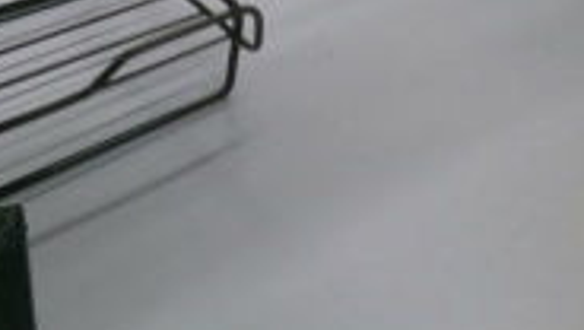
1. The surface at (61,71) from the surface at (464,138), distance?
Around 17.6 centimetres.
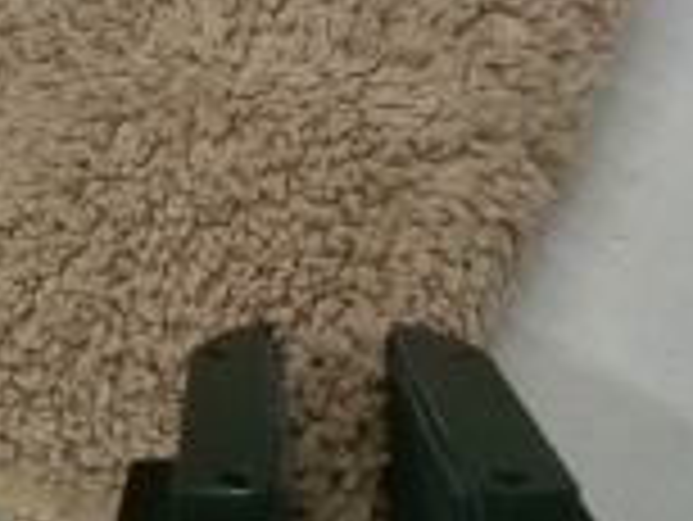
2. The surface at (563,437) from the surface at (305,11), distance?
Around 6.0 centimetres.
